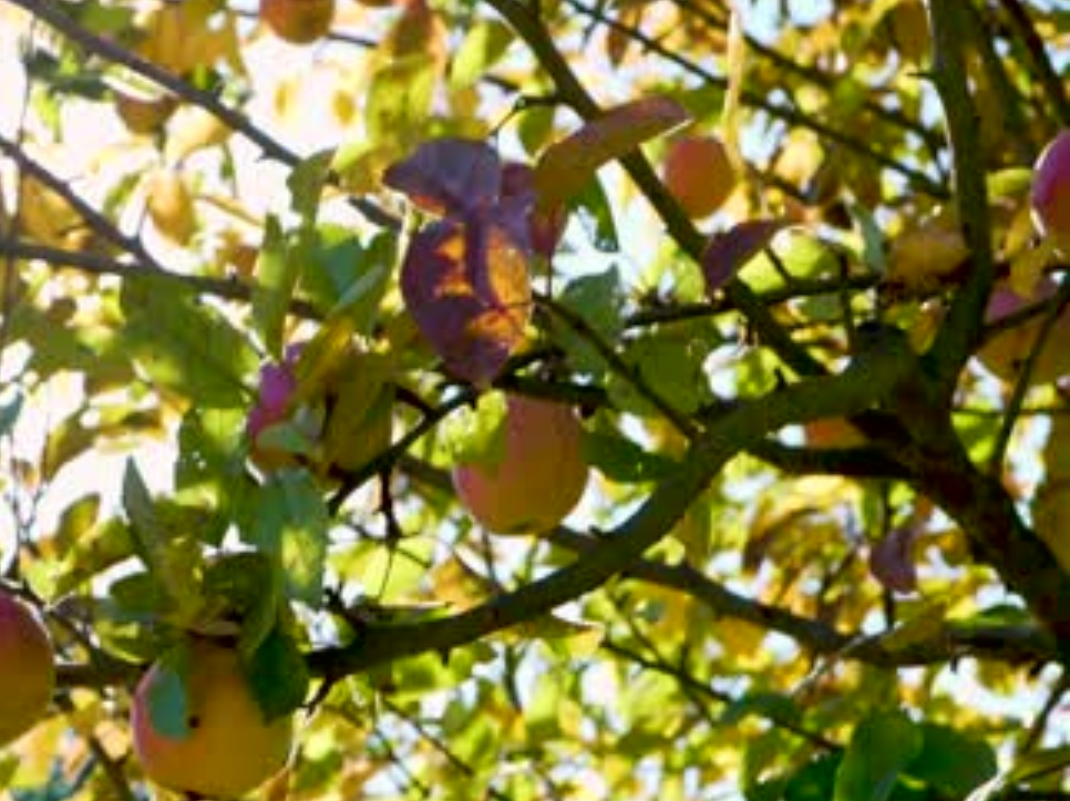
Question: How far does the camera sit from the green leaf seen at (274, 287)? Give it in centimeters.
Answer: ~125.2 centimeters

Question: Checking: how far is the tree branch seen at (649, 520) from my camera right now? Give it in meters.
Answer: ~1.250 meters

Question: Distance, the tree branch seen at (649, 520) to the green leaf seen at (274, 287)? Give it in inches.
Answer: ~7.0 inches

